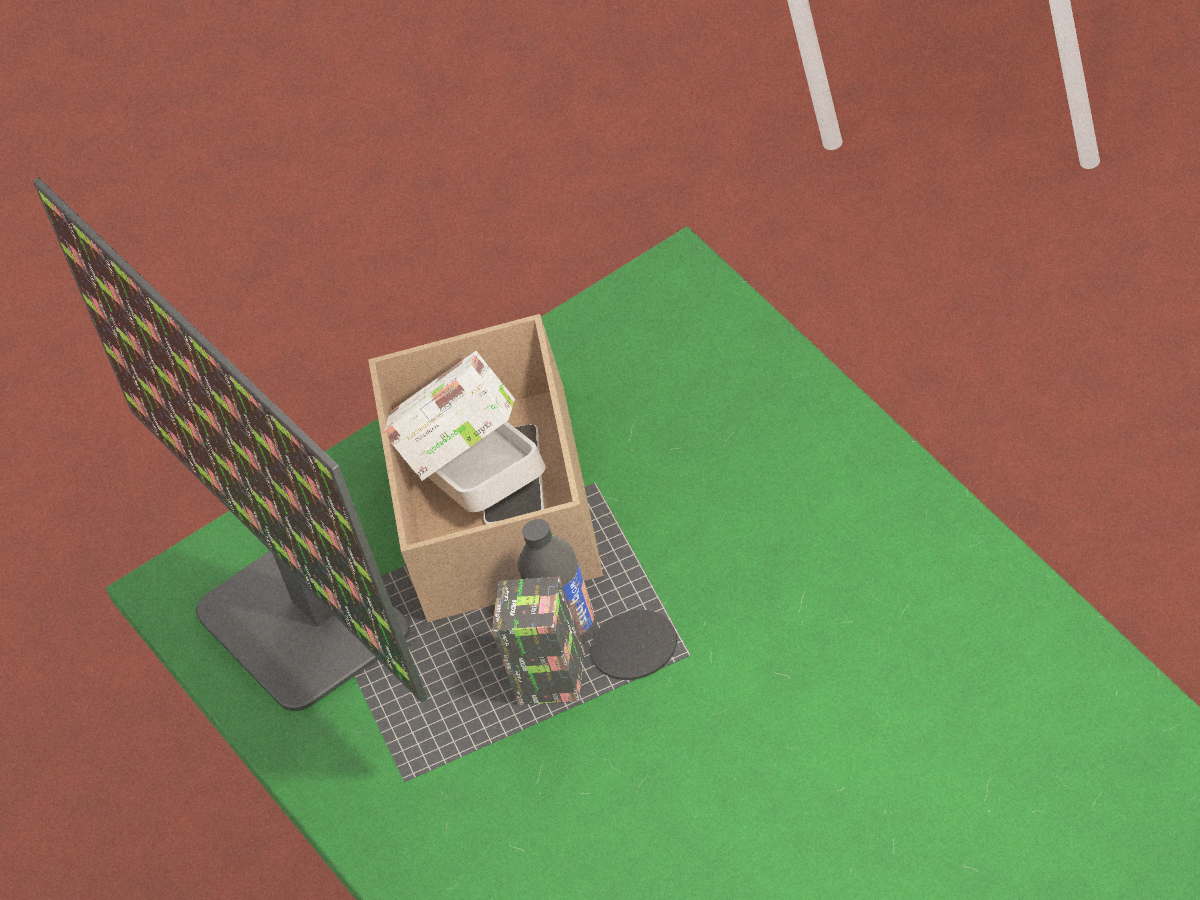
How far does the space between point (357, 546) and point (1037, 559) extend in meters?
0.769

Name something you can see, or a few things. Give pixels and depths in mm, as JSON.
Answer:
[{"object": "box", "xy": [538, 640], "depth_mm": 4825}]

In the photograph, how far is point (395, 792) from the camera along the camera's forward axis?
15.968 feet

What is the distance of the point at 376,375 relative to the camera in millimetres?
5120

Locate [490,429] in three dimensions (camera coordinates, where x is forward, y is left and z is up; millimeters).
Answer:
(5045, 121, 23)

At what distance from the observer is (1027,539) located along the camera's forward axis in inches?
234.65

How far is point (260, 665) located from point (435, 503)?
0.283m

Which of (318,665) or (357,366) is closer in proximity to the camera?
(318,665)

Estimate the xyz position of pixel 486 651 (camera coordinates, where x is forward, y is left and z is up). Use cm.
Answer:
(497.2, 12.3, -21.9)

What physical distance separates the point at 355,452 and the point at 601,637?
1.441ft

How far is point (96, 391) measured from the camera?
6517 mm

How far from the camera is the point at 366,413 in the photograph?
637.2 cm

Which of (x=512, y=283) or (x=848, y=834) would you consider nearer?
(x=848, y=834)

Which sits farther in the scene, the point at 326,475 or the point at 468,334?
the point at 468,334

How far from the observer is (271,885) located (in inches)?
230.00

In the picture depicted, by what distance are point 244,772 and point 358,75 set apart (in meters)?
1.318

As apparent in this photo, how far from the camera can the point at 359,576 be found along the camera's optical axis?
4677 millimetres

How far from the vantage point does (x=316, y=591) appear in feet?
16.038
